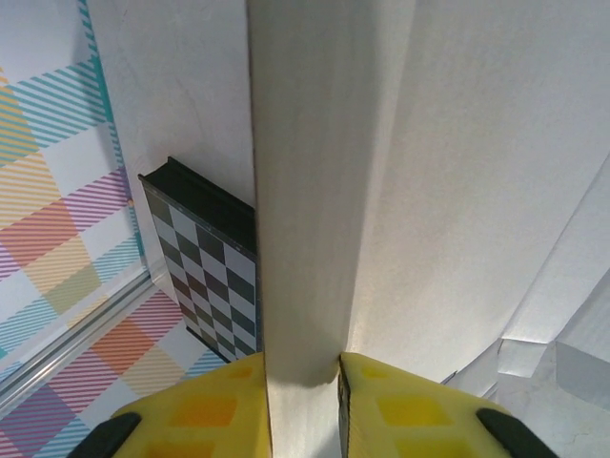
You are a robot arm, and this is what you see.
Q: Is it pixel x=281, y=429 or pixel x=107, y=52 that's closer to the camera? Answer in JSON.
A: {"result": "pixel x=281, y=429"}
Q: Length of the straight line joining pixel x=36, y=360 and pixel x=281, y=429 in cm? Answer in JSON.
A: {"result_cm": 78.5}
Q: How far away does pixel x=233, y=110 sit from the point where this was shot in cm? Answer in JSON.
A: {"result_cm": 30.8}
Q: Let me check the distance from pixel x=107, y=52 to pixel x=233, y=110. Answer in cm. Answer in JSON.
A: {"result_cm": 17.2}
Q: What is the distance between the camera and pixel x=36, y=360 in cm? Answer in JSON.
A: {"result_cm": 67.8}
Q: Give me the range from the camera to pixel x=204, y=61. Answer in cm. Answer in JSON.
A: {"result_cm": 29.3}
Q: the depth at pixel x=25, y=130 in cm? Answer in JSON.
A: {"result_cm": 40.8}
